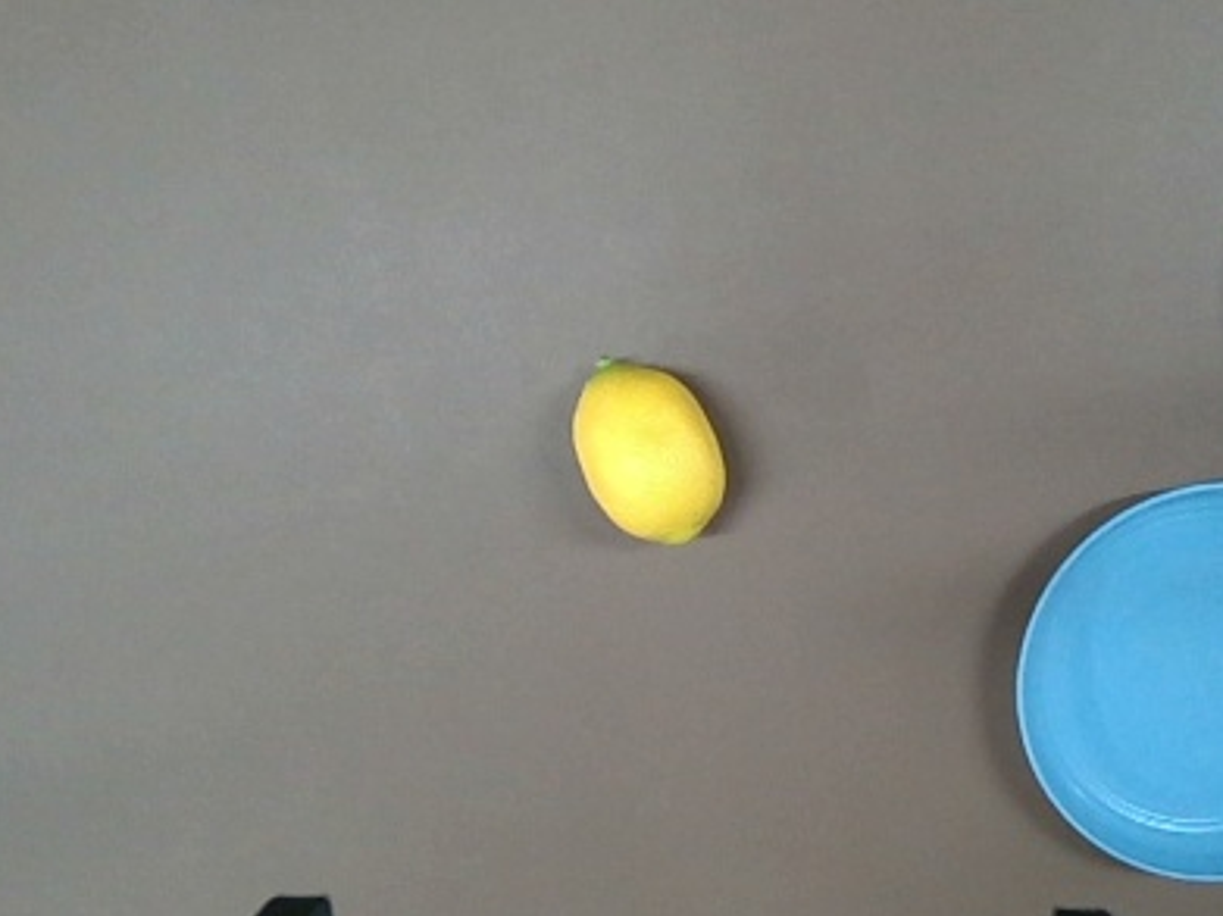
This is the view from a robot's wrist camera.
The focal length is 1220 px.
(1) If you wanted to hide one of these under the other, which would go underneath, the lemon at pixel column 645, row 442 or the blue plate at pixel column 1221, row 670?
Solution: the lemon
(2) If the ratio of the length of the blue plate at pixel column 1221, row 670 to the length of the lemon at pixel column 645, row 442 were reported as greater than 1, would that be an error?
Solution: no
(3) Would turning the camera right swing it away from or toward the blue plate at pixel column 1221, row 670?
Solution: toward
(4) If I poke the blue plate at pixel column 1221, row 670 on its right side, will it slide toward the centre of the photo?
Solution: yes
